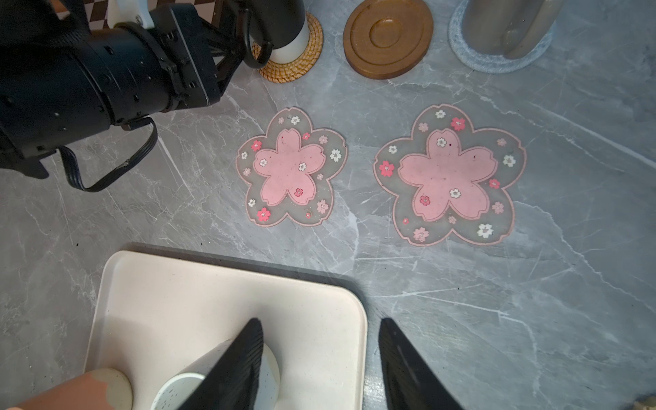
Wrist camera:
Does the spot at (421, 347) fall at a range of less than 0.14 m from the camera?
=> no
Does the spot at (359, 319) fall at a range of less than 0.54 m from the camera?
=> yes
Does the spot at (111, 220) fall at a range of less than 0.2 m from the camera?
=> no
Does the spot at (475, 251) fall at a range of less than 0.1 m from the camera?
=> no
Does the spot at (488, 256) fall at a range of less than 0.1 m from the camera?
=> no
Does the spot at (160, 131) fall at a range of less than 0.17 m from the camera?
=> no
